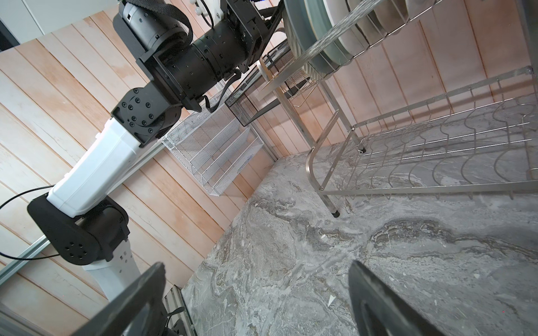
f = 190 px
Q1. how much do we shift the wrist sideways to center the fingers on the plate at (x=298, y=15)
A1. 2.0 in right

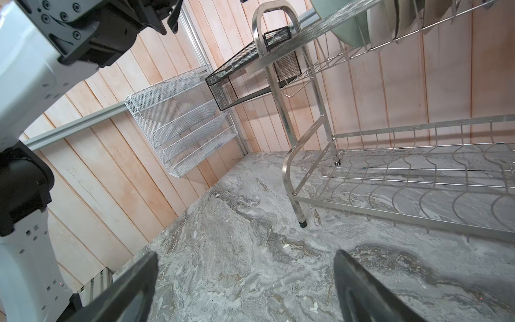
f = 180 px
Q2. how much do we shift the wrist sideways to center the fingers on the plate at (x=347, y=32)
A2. 4.7 in right

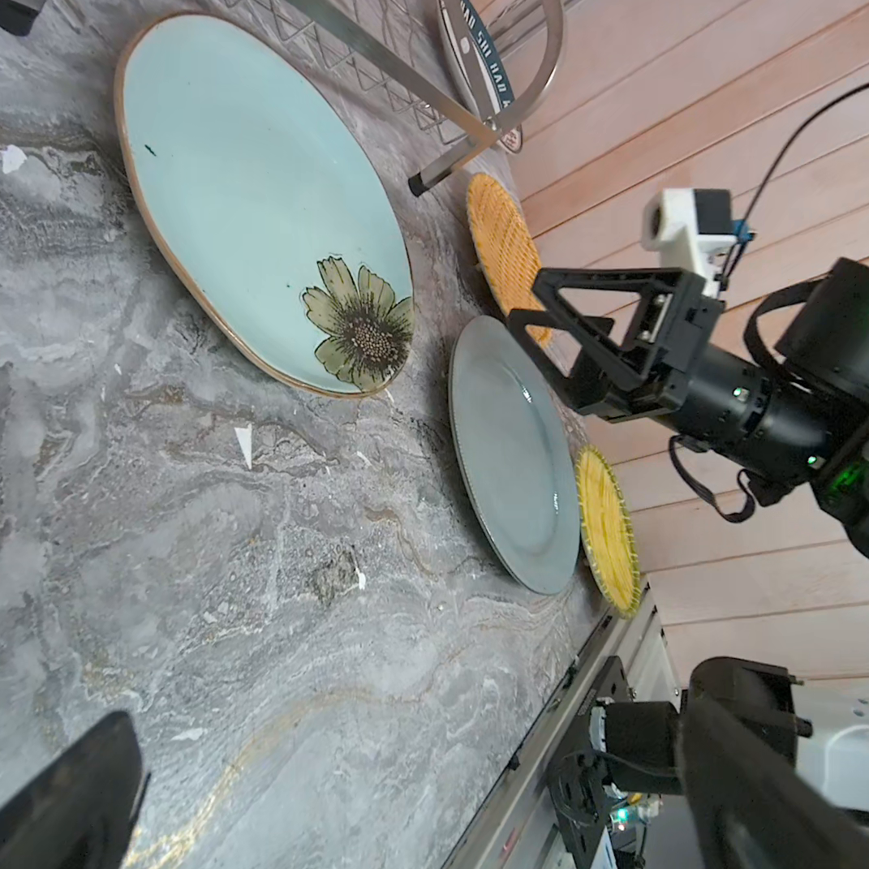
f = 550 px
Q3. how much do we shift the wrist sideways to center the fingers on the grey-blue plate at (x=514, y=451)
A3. 3.6 in right

